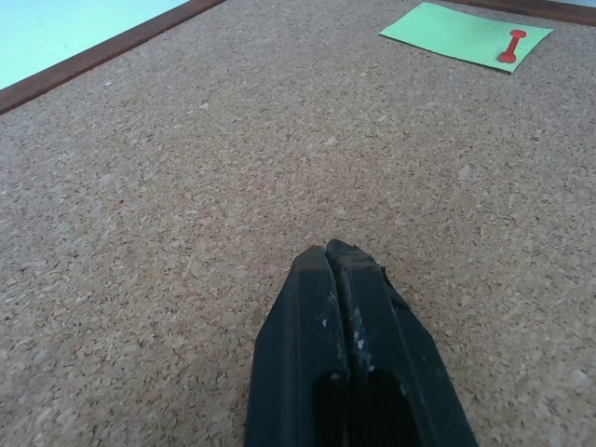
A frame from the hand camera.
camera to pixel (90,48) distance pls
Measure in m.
It's about 0.205 m away.

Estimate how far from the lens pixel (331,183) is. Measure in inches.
5.0 in.

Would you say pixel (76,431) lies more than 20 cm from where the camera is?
no

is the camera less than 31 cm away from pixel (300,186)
yes

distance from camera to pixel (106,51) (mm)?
Maybe 200 mm.

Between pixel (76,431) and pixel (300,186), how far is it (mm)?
That's roughly 92 mm.

